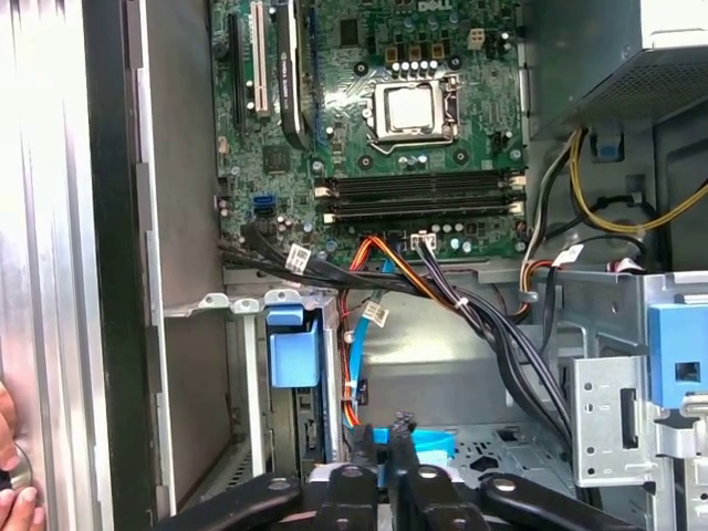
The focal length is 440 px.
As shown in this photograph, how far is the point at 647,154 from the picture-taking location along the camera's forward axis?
351 millimetres

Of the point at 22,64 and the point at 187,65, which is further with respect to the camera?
the point at 22,64

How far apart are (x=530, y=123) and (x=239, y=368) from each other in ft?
1.03

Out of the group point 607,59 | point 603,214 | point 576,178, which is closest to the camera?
point 607,59

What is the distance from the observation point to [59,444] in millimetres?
385

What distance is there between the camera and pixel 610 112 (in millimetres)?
292

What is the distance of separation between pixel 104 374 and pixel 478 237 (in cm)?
27.0

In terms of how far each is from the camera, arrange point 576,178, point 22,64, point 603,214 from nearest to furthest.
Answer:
point 576,178
point 603,214
point 22,64

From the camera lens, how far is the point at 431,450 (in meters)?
0.19

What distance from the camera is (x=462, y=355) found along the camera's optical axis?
1.206 feet

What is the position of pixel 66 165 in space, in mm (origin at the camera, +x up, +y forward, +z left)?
(92, 378, 251)

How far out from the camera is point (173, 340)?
0.27 m

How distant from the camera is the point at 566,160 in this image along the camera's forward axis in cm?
33.5

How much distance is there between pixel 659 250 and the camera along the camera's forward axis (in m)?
0.34

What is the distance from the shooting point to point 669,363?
193 mm

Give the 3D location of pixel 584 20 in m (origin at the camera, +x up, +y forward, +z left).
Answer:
(0.148, 0.256, -0.136)

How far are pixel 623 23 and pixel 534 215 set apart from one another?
15.5 centimetres

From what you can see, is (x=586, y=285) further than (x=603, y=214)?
No

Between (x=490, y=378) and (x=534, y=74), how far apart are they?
248 millimetres

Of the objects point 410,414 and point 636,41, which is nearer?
point 636,41

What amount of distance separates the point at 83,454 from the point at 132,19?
1.186 ft

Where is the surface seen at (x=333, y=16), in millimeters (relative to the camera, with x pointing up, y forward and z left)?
(205, 350, 17)

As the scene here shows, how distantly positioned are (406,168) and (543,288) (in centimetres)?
13.8
